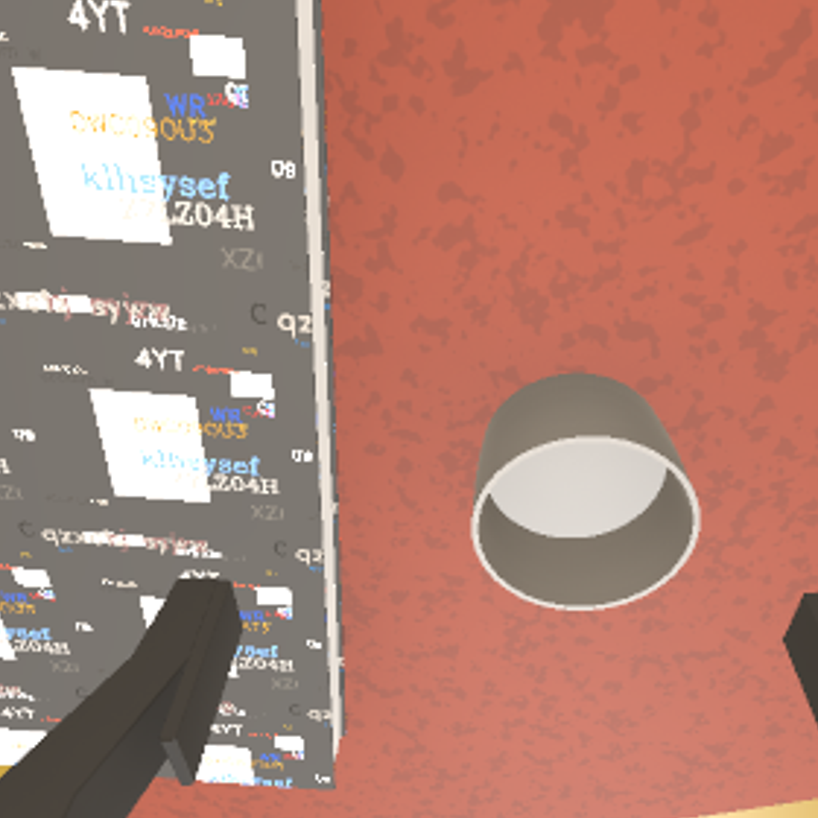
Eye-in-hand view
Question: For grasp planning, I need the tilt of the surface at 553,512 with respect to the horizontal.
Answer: 0°

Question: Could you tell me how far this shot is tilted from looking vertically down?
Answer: 32°

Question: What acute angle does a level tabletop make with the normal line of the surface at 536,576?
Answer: 2°

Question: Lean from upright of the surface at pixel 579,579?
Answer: 2°

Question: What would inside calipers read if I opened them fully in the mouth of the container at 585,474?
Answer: 4.6 centimetres

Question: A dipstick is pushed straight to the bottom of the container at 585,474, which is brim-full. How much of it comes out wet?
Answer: 2.2 centimetres

